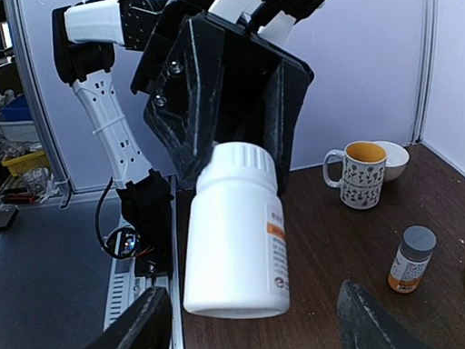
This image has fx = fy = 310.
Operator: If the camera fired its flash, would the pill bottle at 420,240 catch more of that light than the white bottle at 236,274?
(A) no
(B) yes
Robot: A
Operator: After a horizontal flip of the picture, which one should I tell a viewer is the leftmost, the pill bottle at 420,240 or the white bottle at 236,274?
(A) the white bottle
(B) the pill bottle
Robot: B
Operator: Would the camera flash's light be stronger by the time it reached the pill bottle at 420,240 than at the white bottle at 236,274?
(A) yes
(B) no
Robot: B
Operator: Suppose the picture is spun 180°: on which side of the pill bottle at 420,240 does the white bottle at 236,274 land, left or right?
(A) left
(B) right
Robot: B
